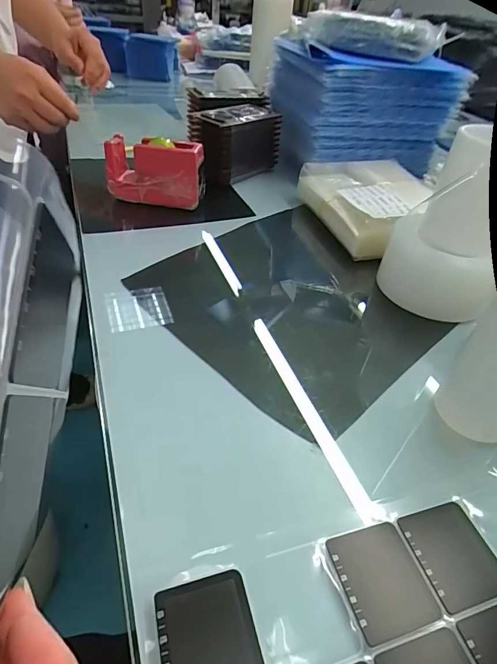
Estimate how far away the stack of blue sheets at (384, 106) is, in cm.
72.2
